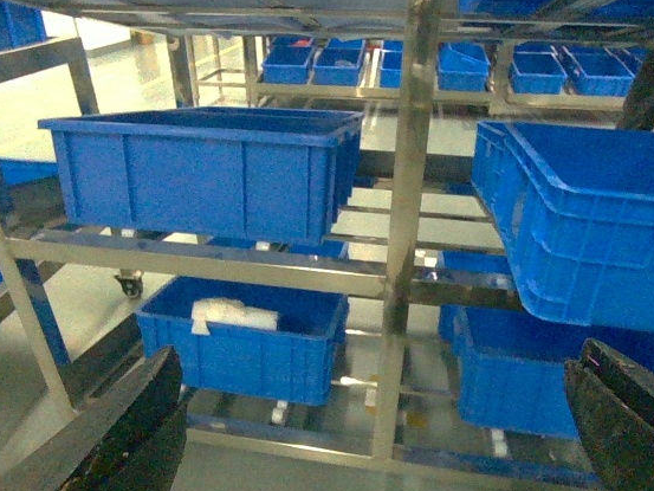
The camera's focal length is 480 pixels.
Find the depth of the surface at (x=114, y=348). [cm] -> Roughly 114.5 centimetres
At what distance from the camera does the surface at (x=271, y=13) appear? [cm] -> Roughly 78.5 centimetres
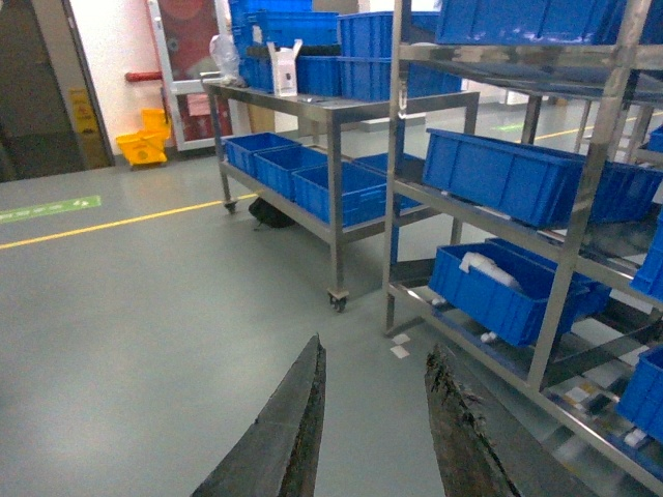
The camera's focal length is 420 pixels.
Find the depth of the surface at (x=502, y=146). [cm] -> Roughly 109.2 centimetres
At what distance from the camera does the surface at (x=394, y=231) appear? [cm] -> Roughly 151.9 centimetres
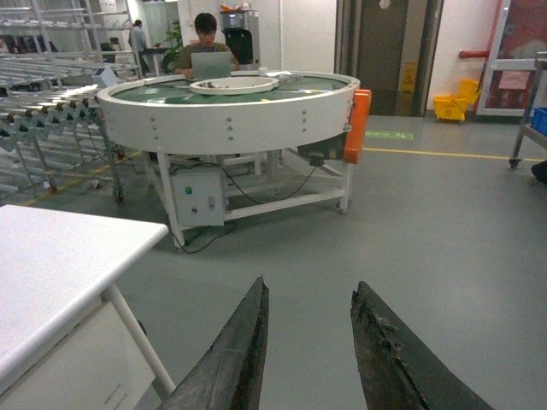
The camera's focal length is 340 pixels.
Find the depth of the surface at (x=214, y=189). [cm] -> Roughly 183.3 centimetres
At what distance from the camera does the surface at (x=377, y=357) appear? [cm] -> Roughly 7.7 centimetres
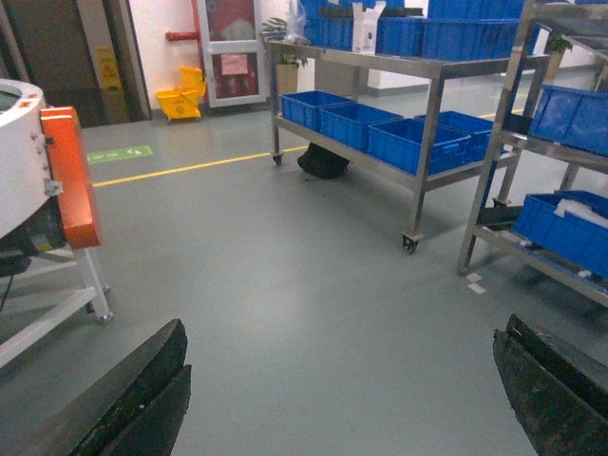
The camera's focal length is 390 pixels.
Find the depth of the surface at (x=38, y=325). [cm] -> Roughly 125.8 centimetres
At what distance from the camera does the surface at (x=396, y=170) appear? [cm] -> Roughly 189.8 centimetres
